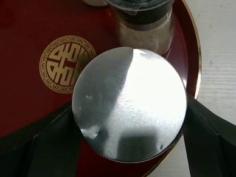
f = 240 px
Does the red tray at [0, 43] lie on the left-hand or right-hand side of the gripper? Left
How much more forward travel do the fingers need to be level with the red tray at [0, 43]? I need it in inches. 5.3 inches
